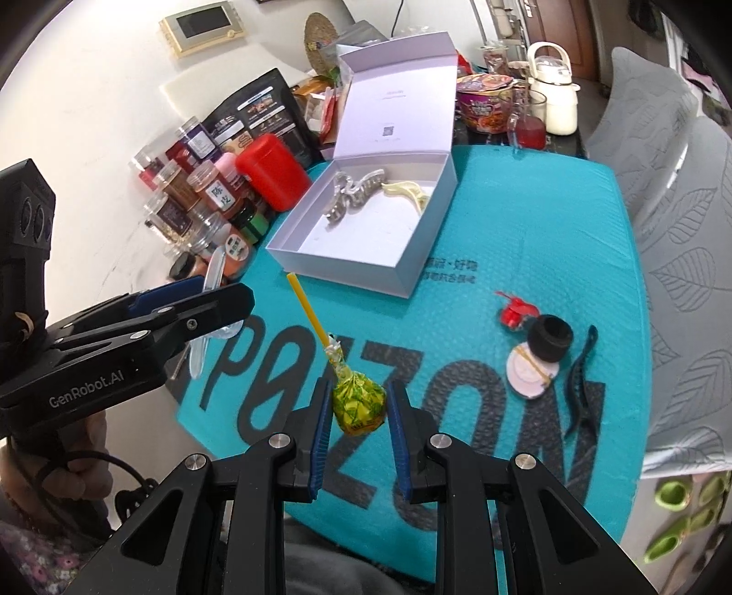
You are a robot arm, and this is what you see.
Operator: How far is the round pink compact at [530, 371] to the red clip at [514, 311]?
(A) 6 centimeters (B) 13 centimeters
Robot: A
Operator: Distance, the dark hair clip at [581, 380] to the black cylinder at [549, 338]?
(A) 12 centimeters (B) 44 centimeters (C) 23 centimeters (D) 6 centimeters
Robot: D
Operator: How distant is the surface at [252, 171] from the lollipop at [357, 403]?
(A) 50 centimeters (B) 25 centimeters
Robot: A
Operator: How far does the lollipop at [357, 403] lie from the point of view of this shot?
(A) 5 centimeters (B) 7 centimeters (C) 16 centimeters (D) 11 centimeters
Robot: D
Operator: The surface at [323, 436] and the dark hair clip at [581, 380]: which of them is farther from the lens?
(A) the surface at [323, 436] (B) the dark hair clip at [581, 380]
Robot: B
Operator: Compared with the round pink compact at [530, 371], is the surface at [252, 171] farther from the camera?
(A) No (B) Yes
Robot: B
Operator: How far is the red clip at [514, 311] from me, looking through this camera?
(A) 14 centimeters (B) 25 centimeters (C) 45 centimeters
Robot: B
